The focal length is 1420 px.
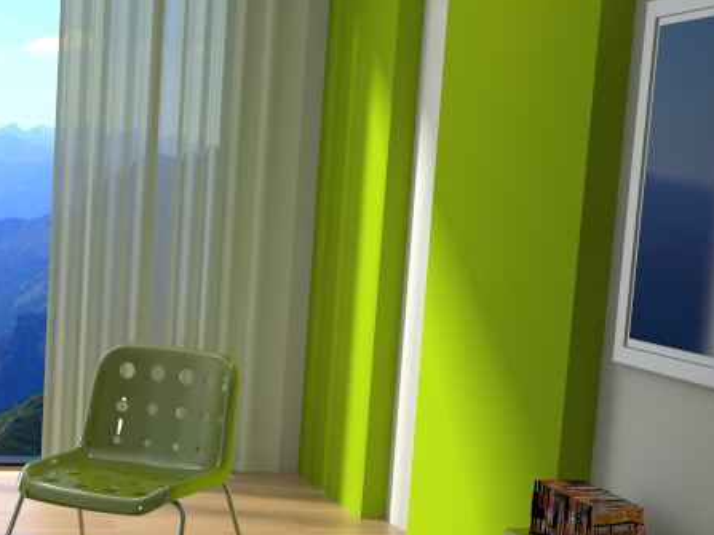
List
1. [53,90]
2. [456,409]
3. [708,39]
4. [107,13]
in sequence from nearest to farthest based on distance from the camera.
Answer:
[708,39] → [456,409] → [107,13] → [53,90]

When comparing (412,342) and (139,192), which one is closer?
(412,342)

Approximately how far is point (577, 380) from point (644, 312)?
1.11ft

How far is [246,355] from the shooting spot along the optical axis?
6.03 meters

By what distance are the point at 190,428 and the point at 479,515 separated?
38.1 inches

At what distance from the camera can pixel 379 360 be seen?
5406mm

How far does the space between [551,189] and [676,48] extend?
0.60 metres

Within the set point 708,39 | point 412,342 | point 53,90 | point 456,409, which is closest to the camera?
point 708,39

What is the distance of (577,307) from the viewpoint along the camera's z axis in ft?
12.7

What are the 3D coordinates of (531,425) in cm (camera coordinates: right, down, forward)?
(50, 45, 406)

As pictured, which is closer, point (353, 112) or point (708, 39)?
point (708, 39)

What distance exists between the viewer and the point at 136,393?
4114mm

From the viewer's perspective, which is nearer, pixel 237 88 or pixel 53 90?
pixel 237 88

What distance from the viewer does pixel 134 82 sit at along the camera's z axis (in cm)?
583

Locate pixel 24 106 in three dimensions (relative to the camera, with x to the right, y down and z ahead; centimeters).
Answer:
(-274, -132, 1176)

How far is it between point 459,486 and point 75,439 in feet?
6.55

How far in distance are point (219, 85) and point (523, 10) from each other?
1.92m

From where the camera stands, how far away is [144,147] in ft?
19.1

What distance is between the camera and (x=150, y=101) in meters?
5.81

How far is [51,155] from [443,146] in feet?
24.8

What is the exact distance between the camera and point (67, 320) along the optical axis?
18.9ft

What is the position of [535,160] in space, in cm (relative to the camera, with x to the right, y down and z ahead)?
(52, -31, 414)

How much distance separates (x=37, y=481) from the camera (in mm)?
3738
